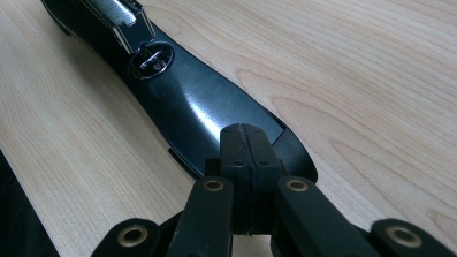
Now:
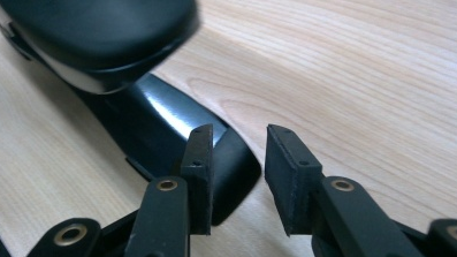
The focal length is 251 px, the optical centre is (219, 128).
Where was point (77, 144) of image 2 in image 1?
[117, 129]
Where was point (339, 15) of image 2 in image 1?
[409, 11]
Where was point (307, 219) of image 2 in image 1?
on the gripper
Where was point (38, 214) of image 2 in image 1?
[76, 199]
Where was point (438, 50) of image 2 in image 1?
out of view
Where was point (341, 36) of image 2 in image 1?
[410, 35]
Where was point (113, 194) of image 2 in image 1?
[153, 186]
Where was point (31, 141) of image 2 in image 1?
[70, 121]
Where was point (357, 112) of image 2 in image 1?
[426, 124]
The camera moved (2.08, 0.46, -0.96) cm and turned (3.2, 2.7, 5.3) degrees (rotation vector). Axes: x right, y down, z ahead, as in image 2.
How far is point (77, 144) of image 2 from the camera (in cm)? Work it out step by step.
In image 1: (117, 129)
Lens distortion: small
Without the rotation = (117, 129) rotated by (-3.2, -2.7, -5.3) degrees = (104, 153)
Shift in x = 104 - 77 = 27 px
Pixels from centre = 104 - 219 = -115 px
Depth = (focal length * move right - pixels from centre * move ahead) / shift = (251 * 2.08 - (-115) * (-0.96)) / 27 = (522.08 - 110.4) / 27 = 411.68 / 27 = 15.2 cm
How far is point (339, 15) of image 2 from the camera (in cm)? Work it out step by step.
In image 1: (409, 11)
Lens distortion: small
Without the rotation = (409, 11) rotated by (-3.2, -2.7, -5.3) degrees = (376, 16)
Shift in x = 376 - 339 = 37 px
Pixels from centre = 376 - 219 = 157 px
Depth = (focal length * move right - pixels from centre * move ahead) / shift = (251 * 2.08 - 157 * (-0.96)) / 37 = (522.08 - (-150.72)) / 37 = 672.8 / 37 = 18.2 cm
